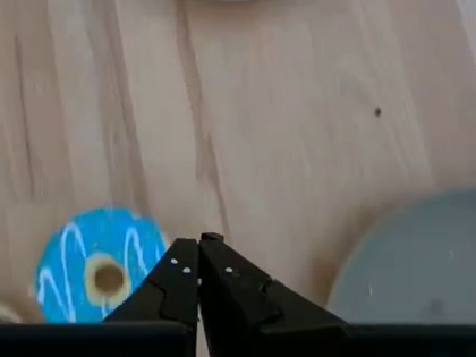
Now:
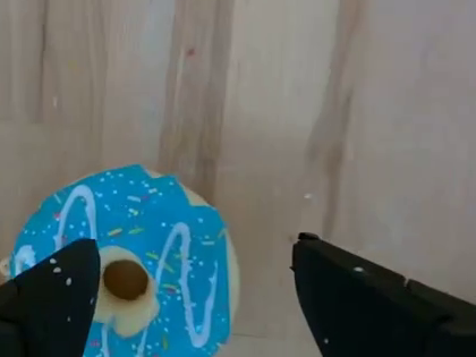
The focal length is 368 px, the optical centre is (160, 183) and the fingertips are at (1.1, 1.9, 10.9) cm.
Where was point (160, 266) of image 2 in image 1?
[125, 258]
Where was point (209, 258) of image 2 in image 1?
[152, 244]
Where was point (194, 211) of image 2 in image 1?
[137, 222]
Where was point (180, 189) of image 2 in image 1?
[127, 212]
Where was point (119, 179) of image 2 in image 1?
[91, 214]
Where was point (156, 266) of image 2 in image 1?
[123, 259]
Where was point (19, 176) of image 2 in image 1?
[27, 236]
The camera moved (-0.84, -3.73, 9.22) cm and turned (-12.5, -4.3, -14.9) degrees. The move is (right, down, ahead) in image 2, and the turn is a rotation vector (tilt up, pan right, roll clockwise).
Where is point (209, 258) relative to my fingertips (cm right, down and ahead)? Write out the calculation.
Same point in image 1: (152, 244)
Lens distortion: small
With the camera's turn undone = (152, 244) rotated by (12.5, 4.3, 14.9) degrees = (174, 164)
Parallax in y = 164 - 258 = -94 px
Pixels from centre = 164 - 183 = -19 px
Depth = (focal length * move down - pixels from centre * move ahead) / parallax = (368 * (-3.73) - (-19) * 9.22) / (-94) = (-1372.64 - (-175.18)) / (-94) = -1197.46 / (-94) = 12.7 cm
Right of the camera = (x - centre x) * depth / focal length = (209 - 160) * 12.7 / 368 = 1.7 cm
Down from the camera = (y - centre y) * depth / focal length = (258 - 183) * 12.7 / 368 = 2.6 cm
From the fingertips = (right, down, depth) - fingertips = (1.7, 2.6, 12.7) - (1.1, 1.9, 10.9) = (0.6, 0.7, 1.8) cm
Between the fingers? no
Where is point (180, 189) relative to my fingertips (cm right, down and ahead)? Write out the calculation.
Same point in image 1: (127, 212)
Lens distortion: small
With the camera's turn undone = (127, 212) rotated by (12.5, 4.3, 14.9) degrees = (158, 126)
Parallax in y = 126 - 189 = -63 px
Pixels from centre = 126 - 183 = -57 px
Depth = (focal length * move down - pixels from centre * move ahead) / parallax = (368 * (-3.73) - (-57) * 9.22) / (-63) = (-1372.64 - (-525.54)) / (-63) = -847.1 / (-63) = 13.4 cm
Right of the camera = (x - centre x) * depth / focal length = (180 - 160) * 13.4 / 368 = 0.7 cm
Down from the camera = (y - centre y) * depth / focal length = (189 - 183) * 13.4 / 368 = 0.2 cm
From the fingertips = (right, down, depth) - fingertips = (0.7, 0.2, 13.4) - (1.1, 1.9, 10.9) = (-0.4, -1.7, 2.5) cm
Between the fingers? no
